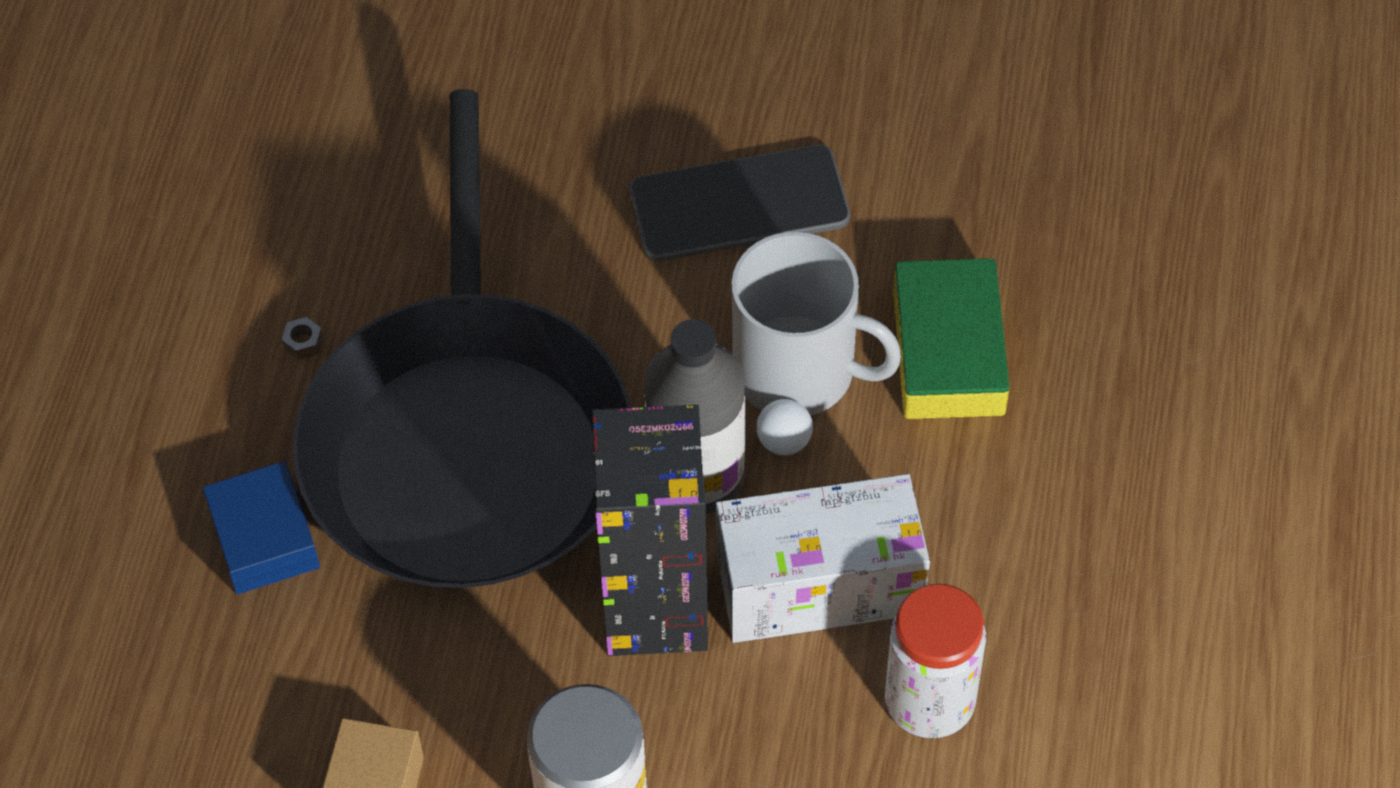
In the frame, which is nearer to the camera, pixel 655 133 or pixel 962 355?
pixel 962 355

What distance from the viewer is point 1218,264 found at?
217.6 centimetres

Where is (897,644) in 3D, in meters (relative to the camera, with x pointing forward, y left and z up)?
(1.902, -0.128, -0.163)

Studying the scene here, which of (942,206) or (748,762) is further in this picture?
(942,206)

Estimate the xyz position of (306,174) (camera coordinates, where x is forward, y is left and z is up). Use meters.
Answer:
(2.229, 0.300, 0.167)

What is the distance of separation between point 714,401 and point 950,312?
0.238m

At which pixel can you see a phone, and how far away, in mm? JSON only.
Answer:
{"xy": [738, 202], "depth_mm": 2201}

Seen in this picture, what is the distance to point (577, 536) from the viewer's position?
6.638 feet

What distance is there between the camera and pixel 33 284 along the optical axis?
7.149ft

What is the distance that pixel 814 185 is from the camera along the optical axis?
2208 millimetres

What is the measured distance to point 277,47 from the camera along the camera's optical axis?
2.294 m

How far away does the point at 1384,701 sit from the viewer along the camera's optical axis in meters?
1.987

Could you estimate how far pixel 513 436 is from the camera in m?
2.100

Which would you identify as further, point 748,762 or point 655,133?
point 655,133

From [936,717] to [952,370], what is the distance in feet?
0.895

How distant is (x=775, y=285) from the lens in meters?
2.114

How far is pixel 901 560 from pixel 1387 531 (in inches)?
14.23

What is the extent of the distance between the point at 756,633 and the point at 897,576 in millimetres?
110
